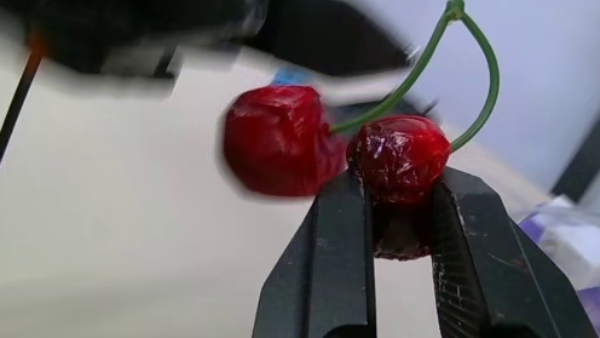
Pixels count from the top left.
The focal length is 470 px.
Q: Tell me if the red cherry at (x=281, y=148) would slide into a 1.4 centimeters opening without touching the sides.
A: No.
